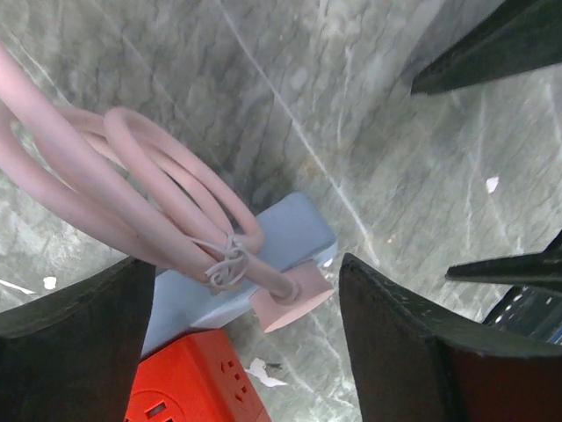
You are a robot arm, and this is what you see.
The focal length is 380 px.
Could you estimate how far pixel (4, 207) is from the camera (inches)? -> 6 inches
From where the camera stands, is pixel (57, 310) or pixel (0, 371) closer? -> Pixel (0, 371)
Distance of pixel (105, 376) from camera < 2 inches? -> No
Say the depth of pixel (558, 202). I need it in inches. -> 10 inches
Given pixel (316, 349) and pixel (312, 234), return the one closer to the camera. -> Pixel (312, 234)
Based on this photo, what's the distance between pixel (0, 371) and pixel (57, 310) (inches)? -> 1 inch
